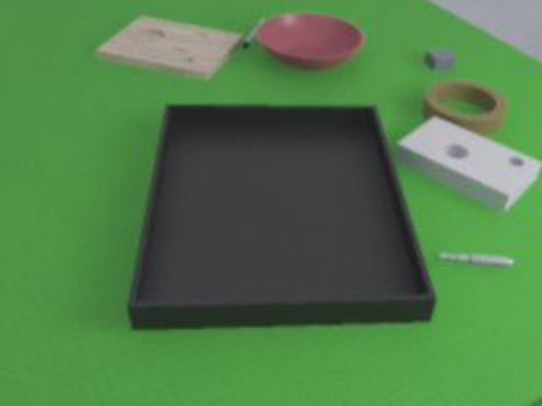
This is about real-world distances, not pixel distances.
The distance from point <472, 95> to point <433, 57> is 10.0 cm.
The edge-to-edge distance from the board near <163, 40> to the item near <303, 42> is 4.1 cm.
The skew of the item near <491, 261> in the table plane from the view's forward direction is 84 deg.
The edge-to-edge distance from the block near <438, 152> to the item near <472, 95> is 1.2 cm.
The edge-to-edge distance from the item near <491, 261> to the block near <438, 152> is 7.8 cm.
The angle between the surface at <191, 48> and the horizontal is 2 deg.
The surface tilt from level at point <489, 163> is 0 deg.
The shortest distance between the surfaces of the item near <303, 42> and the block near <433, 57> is 9.4 cm.
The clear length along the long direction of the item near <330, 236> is 30.1 cm.
